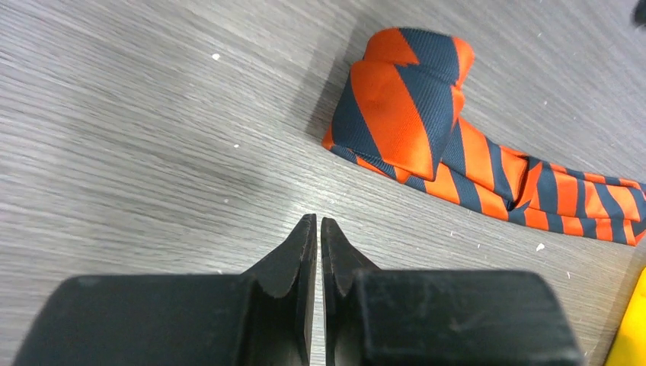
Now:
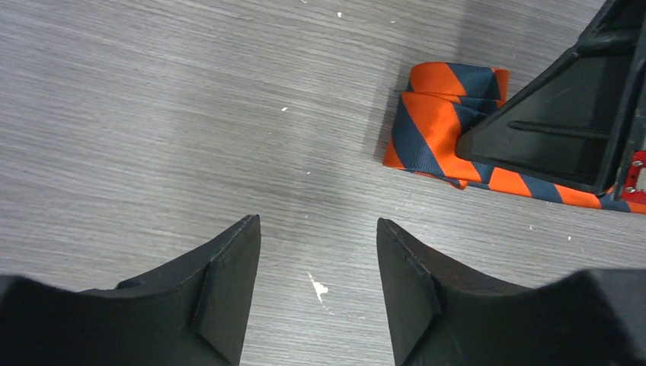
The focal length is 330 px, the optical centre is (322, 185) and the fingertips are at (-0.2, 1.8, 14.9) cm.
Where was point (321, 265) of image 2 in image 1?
[236, 262]
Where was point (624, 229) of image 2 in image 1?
[517, 240]
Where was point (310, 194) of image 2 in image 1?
[234, 173]
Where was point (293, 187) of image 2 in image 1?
[214, 162]
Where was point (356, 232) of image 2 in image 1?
[284, 226]
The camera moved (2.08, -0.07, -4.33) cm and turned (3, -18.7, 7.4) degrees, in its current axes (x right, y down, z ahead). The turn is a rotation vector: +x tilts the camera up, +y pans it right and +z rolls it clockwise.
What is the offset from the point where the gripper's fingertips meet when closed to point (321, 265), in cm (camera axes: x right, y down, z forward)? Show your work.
Same point in image 1: (236, 262)
Lens distortion: small
With the camera's turn undone = (236, 262) rotated by (-3, 18.7, -7.4) degrees = (356, 282)
Shift in x = 356 - 321 = 35 px
Pixels from centre = 356 - 322 = 34 px
Depth = (focal length × move right - pixels from centre × move ahead) / shift = (330 × 2.08 - 34 × (-4.33)) / 35 = (686.4 - (-147.22)) / 35 = 833.62 / 35 = 23.8 cm
Right of the camera = (x - centre x) × depth / focal length = (321 - 322) × 23.8 / 330 = -0.1 cm
Down from the camera = (y - centre y) × depth / focal length = (265 - 185) × 23.8 / 330 = 5.8 cm
Offset = (right, down, depth) - fingertips = (-0.1, 5.8, 23.8) - (-0.2, 1.8, 14.9) = (0.1, 4.0, 8.9) cm
Between the fingers? no
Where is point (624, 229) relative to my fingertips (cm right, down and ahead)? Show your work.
Same point in image 1: (517, 240)
Lens distortion: small
With the camera's turn undone = (517, 240) rotated by (-3, 18.7, -7.4) degrees = (718, 236)
Shift in x = 718 - 624 = 94 px
Pixels from centre = 718 - 322 = 396 px
Depth = (focal length × move right - pixels from centre × move ahead) / shift = (330 × 2.08 - 396 × (-4.33)) / 94 = (686.4 - (-1714.68)) / 94 = 2401.08 / 94 = 25.5 cm
Right of the camera ≈ 23.6 cm
Down from the camera ≈ 3.5 cm
Offset = (right, down, depth) - fingertips = (23.6, 3.5, 25.5) - (-0.2, 1.8, 14.9) = (23.8, 1.7, 10.6) cm
Between the fingers? no
